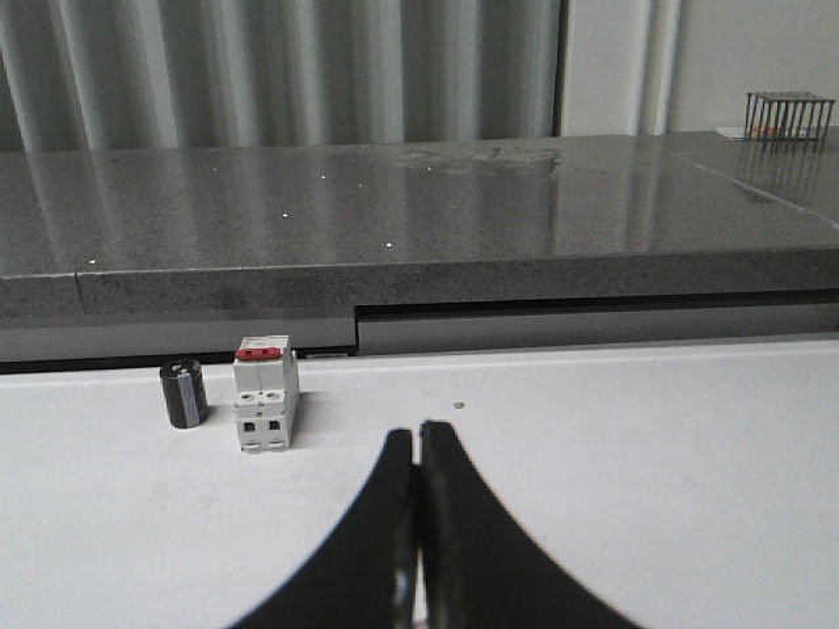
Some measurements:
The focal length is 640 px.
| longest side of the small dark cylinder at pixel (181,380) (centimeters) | 5.2 |
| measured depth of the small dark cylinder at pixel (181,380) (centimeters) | 48.6 |
